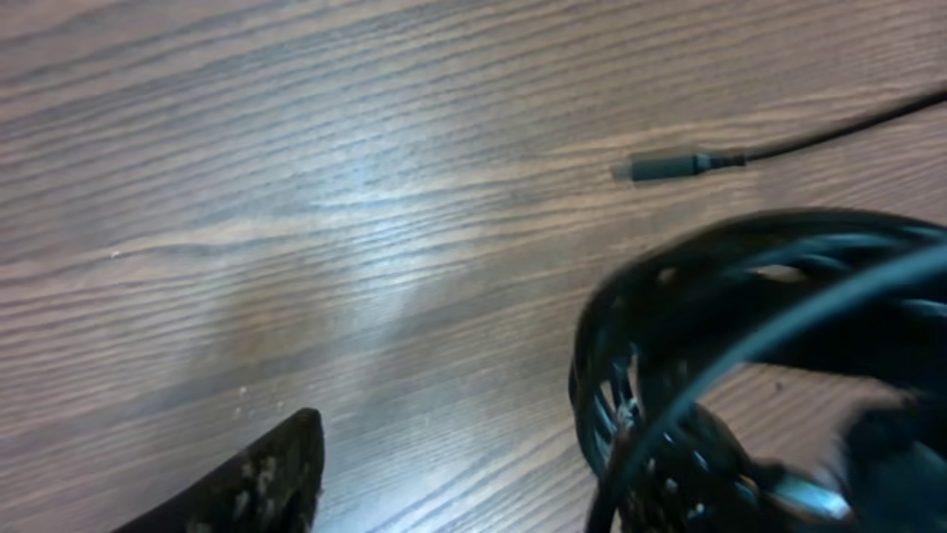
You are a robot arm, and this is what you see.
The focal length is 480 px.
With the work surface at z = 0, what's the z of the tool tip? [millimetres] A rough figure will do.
176 mm.
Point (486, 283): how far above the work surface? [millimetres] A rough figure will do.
0 mm.
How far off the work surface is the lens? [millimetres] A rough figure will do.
268 mm.
